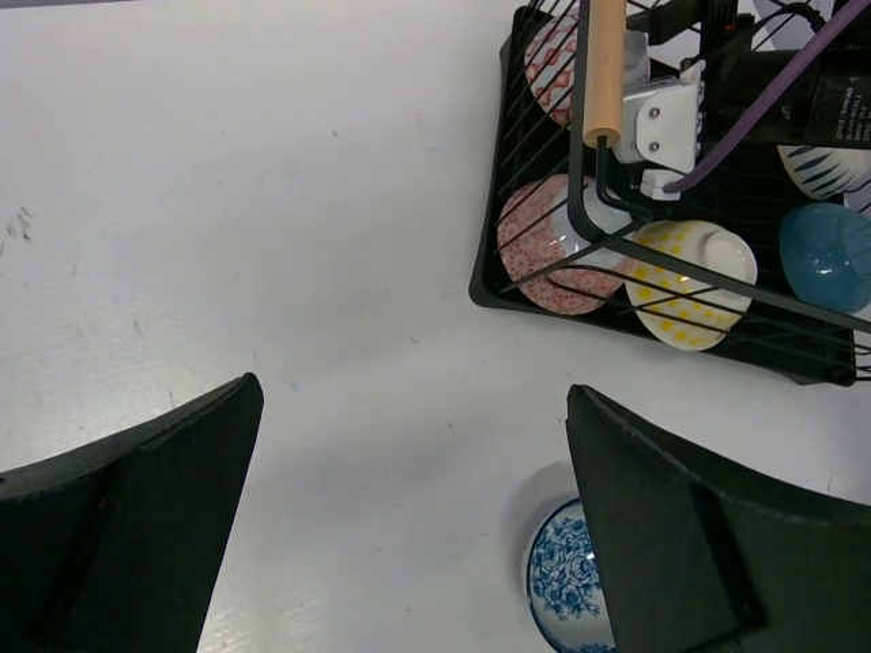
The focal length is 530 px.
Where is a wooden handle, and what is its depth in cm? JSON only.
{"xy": [606, 48], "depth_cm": 26.5}
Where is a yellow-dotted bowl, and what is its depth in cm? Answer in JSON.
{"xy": [690, 325], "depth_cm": 43.5}
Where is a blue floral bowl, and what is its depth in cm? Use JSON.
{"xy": [564, 585], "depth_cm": 43.2}
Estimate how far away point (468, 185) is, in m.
0.496
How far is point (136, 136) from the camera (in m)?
0.413
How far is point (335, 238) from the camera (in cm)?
44.5
